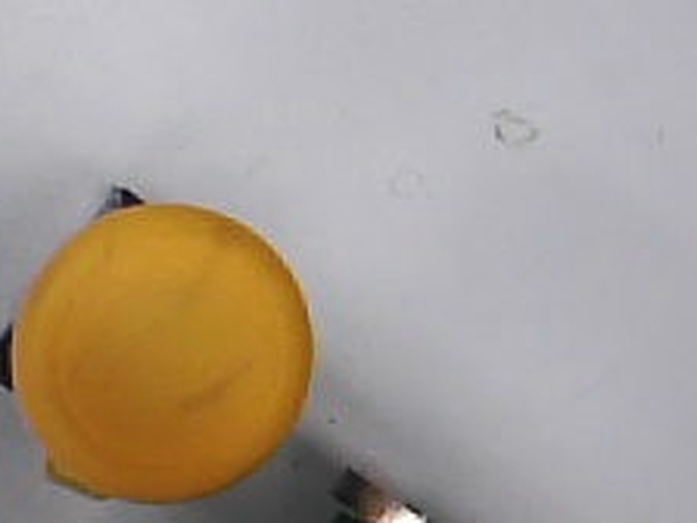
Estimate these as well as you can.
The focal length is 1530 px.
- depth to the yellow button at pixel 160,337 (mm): 196
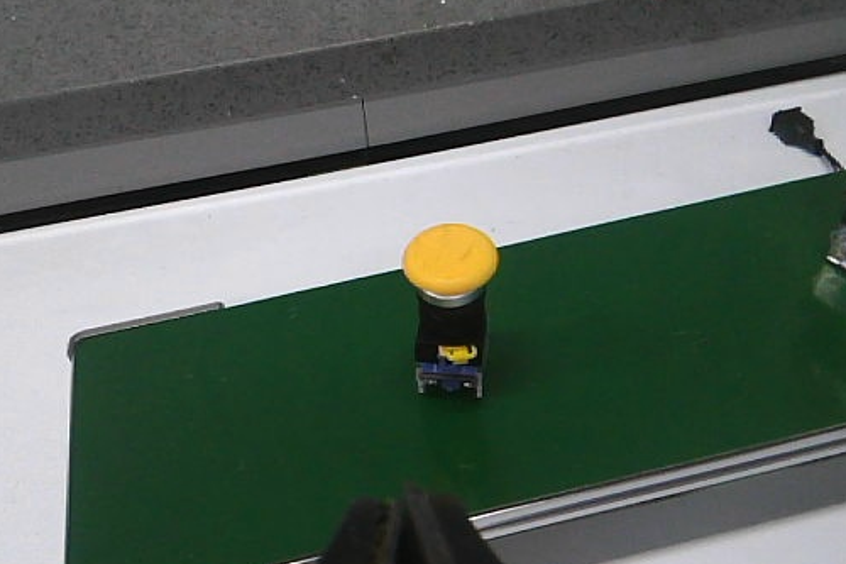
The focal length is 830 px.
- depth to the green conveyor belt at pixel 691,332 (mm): 389
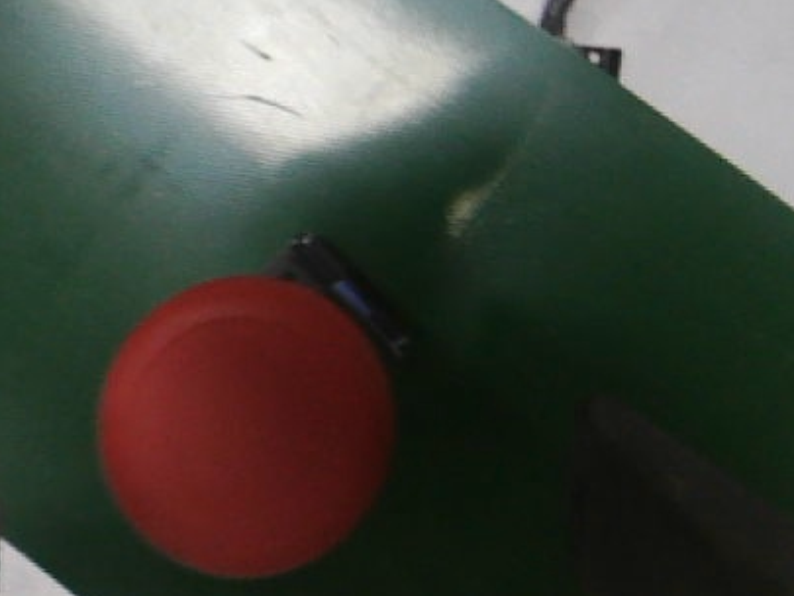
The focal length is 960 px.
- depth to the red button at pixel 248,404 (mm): 121
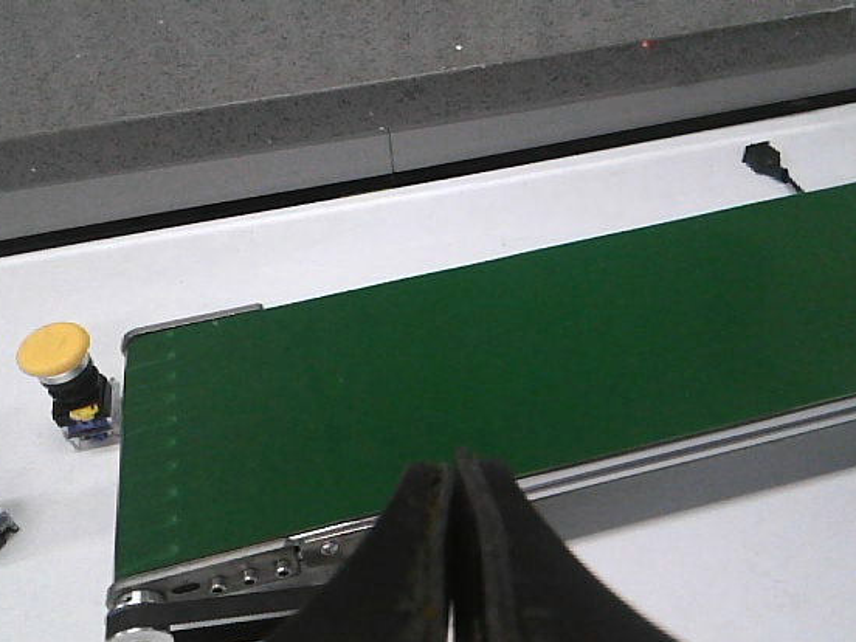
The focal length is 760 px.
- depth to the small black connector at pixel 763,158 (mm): 608
